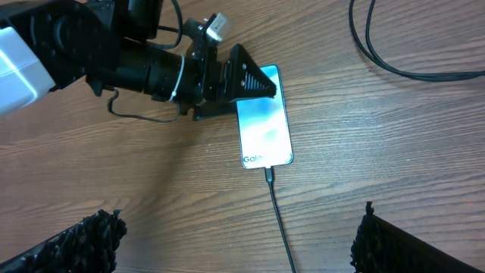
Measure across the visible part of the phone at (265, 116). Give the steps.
Physical span ≈ 7.8 cm
Opposite edges: (238, 121), (286, 113)
Span in the image = √((286 - 238)² + (121 - 113)²) = 49 px
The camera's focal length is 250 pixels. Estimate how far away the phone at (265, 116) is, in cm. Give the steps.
Distance from the camera = focal length × physical span / span in the image = 250 × 7.8 / 49 = 39.8 cm
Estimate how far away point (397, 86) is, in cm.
32.9
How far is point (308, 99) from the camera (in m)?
0.370
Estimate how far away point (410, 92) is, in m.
0.322
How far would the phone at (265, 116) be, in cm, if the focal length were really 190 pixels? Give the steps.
Distance from the camera = focal length × physical span / span in the image = 190 × 7.8 / 49 = 30.2 cm
